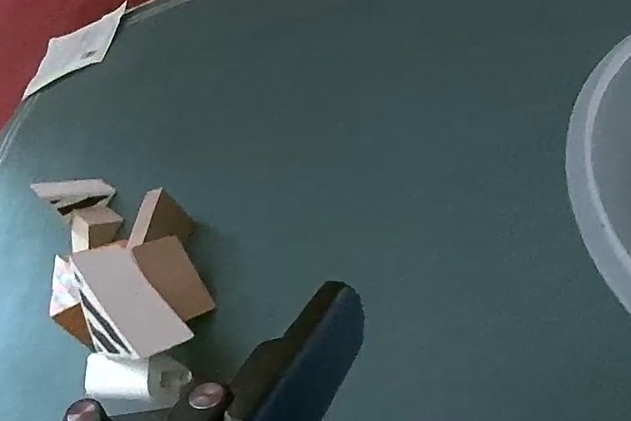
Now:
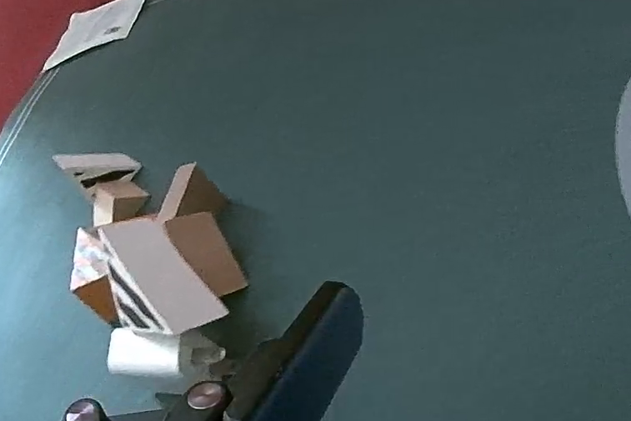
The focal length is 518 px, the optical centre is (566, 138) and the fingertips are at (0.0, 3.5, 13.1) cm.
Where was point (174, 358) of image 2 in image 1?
[144, 381]
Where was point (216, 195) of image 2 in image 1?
[183, 219]
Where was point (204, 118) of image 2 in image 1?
[175, 141]
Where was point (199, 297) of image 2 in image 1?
[166, 321]
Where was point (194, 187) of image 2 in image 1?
[161, 212]
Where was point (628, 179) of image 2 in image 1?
[578, 190]
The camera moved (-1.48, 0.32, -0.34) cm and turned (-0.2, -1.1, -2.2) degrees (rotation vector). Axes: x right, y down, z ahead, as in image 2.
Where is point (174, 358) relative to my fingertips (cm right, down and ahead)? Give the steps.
Same point in image 1: (144, 381)
Lens distortion: too large to triangulate
Estimated depth ≈ 12.7 cm
Right of the camera ≈ -13.5 cm
Down from the camera ≈ 7.6 cm
Offset = (right, down, depth) − fingertips = (-13.5, 7.6, 12.7) − (0.0, 3.5, 13.1) = (-13.5, 4.1, -0.4) cm
If I closed now, would that point be between the fingertips? no
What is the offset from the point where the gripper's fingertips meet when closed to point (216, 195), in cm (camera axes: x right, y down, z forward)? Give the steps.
Same point in image 1: (183, 219)
Lens distortion: too large to triangulate
Estimated depth ≈ 20.6 cm
Right of the camera ≈ -16.8 cm
Down from the camera ≈ 2.8 cm
Offset = (right, down, depth) − fingertips = (-16.8, 2.8, 20.6) − (0.0, 3.5, 13.1) = (-16.8, -0.7, 7.5) cm
If I closed now, would that point be between the fingertips? no
